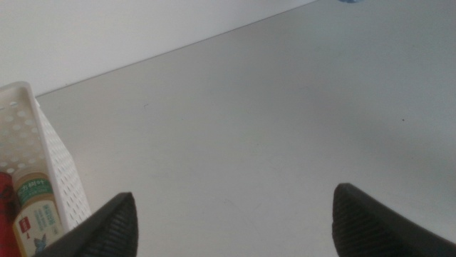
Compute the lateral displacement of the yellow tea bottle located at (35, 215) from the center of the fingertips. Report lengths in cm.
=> Left by 22.4 cm
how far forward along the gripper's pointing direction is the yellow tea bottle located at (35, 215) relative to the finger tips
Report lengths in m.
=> About 0.213 m
